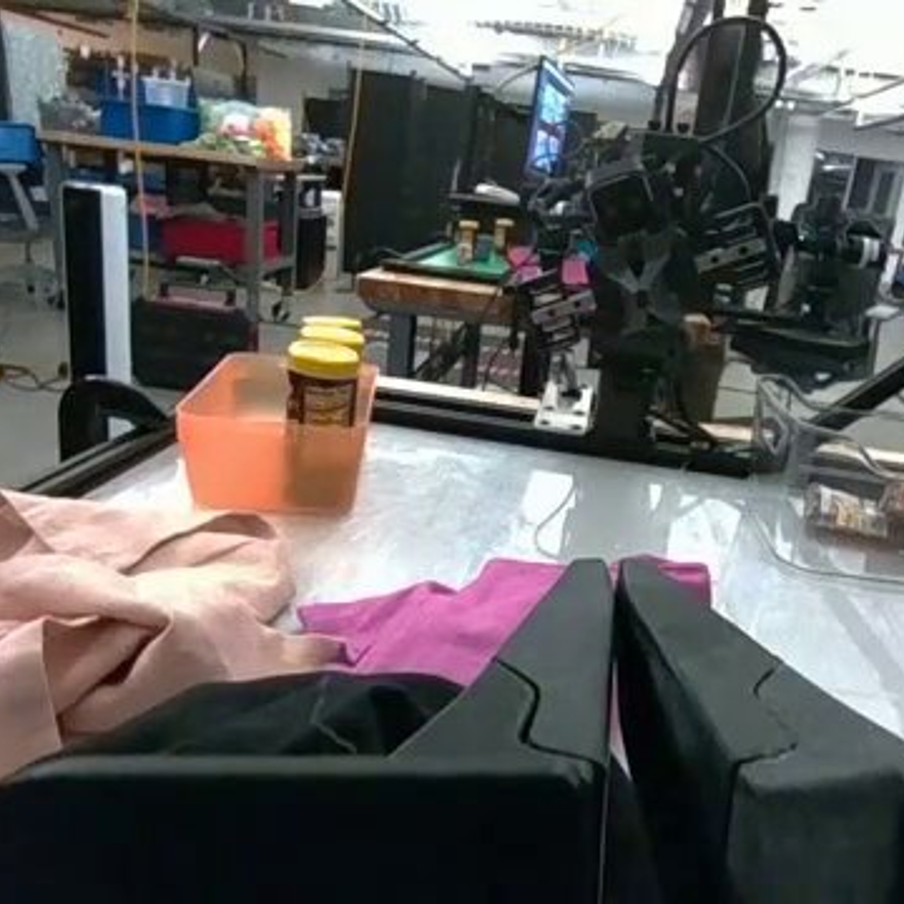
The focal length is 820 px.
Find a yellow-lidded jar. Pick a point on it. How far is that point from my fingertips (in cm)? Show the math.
Where the fingertips would meet: at (618, 602), depth ≈ 11.0 cm
Yellow-lidded jar: at (322, 365), depth ≈ 54.2 cm
Forward = object depth - fingertip depth = 54.2 - 11.0 = 43.2 cm
Right of the fingertips ≈ -15.7 cm
Down from the fingertips ≈ -8.2 cm
Total distance = √(forward² + right² + down²) = √(43.2² + (-15.7)² + (-8.2)²) = 46.7 cm
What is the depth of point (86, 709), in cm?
32.9
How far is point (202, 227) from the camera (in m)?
4.60
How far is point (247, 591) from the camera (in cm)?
41.0
